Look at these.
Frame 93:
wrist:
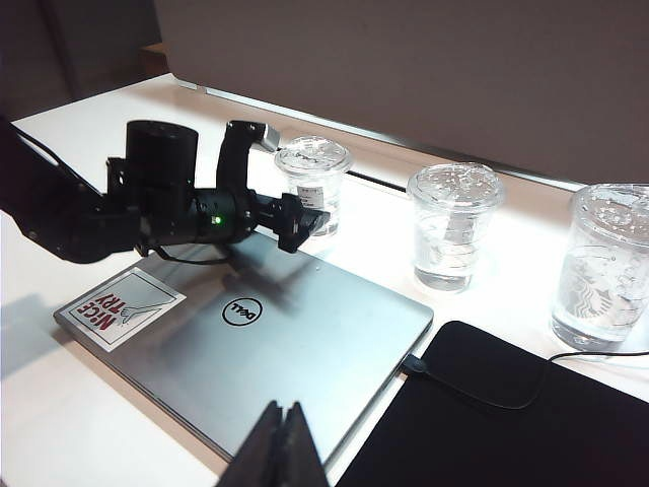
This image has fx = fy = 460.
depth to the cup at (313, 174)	533 mm
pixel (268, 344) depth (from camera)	434 mm
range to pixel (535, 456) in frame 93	355 mm
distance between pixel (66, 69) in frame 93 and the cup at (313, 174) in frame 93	2651 mm
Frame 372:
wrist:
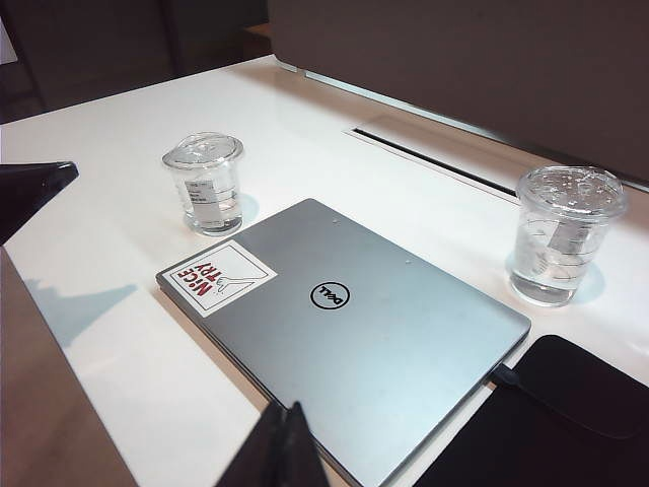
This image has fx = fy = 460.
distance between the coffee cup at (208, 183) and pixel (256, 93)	544 mm
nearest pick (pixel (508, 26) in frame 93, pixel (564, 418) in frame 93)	Pixel (564, 418) in frame 93
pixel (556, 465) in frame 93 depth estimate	349 mm
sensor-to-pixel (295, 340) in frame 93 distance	437 mm
